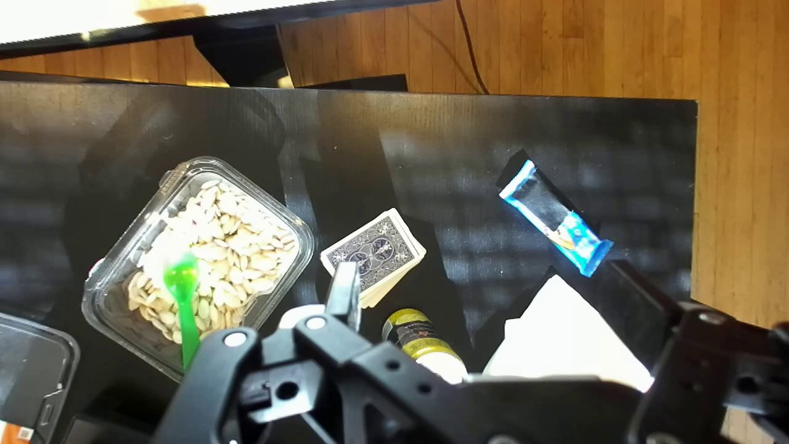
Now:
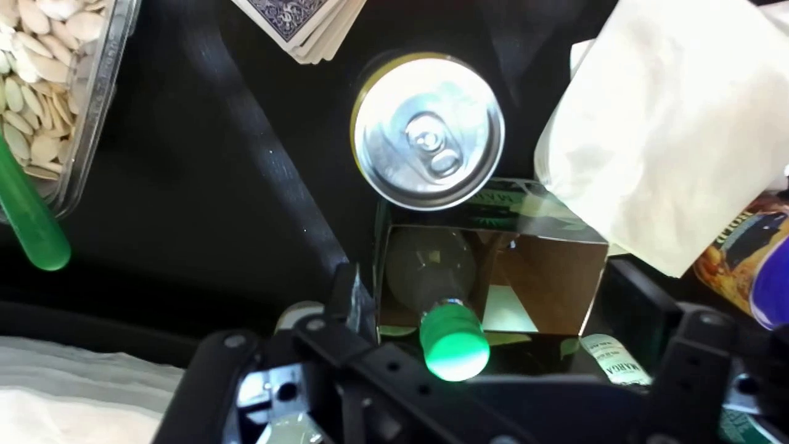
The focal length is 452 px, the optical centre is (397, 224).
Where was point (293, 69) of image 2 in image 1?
hidden
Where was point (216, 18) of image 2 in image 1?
[315, 276]
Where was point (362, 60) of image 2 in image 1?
[390, 309]
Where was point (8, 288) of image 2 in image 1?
[129, 419]
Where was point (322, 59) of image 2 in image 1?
[368, 306]
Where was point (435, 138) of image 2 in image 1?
hidden
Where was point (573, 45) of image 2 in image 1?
[506, 320]
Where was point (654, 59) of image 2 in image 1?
[550, 335]
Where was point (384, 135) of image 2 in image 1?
hidden
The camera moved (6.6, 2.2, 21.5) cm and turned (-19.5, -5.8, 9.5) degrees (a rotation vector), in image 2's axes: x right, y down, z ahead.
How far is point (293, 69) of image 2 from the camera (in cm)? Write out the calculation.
Same point in image 1: hidden, so can't triangulate
Depth by eye ≈ 28.7 cm
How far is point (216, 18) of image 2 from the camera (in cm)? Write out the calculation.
Same point in image 1: (315, 276)
Lens distortion: small
With the camera's turn undone = (315, 276) rotated by (19.5, 5.8, -9.5) degrees = (358, 130)
Disparity in x = 358 - 216 = 142 px
Pixels from centre = 358 - 397 = -39 px
Depth = (focal length * move right - pixels from centre * move ahead) / disparity = (452 * 6.6 - (-39) * 21.5) / 142 = (2983.2 - (-838.5)) / 142 = 3821.7 / 142 = 26.9 cm
